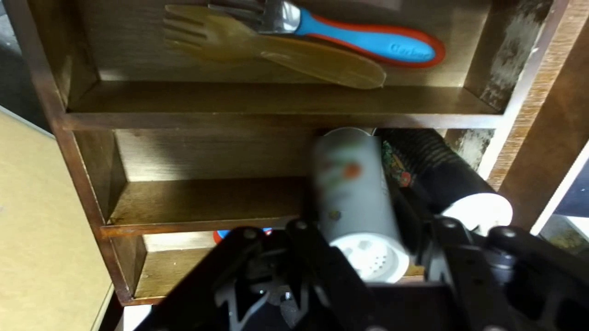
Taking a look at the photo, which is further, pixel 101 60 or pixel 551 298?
pixel 101 60

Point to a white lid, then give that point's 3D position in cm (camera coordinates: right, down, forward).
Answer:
(483, 210), at (8.9, 2.1, 16.2)

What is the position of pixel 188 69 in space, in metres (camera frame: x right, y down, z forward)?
(-0.060, -0.054, 0.186)

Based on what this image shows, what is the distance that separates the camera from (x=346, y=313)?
0.075 metres

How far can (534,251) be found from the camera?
0.356 feet

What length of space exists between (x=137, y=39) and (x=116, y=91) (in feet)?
0.095

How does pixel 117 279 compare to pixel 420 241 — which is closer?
pixel 420 241

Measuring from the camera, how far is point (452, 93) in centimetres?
20.7

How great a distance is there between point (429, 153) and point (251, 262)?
0.408 feet

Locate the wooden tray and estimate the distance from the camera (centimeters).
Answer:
(257, 120), 16.8 centimeters

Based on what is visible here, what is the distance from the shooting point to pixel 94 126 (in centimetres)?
15.7

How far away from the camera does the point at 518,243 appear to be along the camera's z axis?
4.44 inches

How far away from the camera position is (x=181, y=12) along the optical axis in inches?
6.60

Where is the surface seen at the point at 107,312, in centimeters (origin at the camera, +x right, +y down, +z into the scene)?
(-22.0, 16.9, 39.2)

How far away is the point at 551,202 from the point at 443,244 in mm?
191

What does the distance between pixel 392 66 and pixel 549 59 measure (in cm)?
11.1

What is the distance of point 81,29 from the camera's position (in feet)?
0.547

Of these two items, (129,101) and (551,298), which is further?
(129,101)

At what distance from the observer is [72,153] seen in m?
0.165

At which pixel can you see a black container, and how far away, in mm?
(441, 172), 176 mm

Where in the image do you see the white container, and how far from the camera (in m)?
(356, 202), 0.156 m
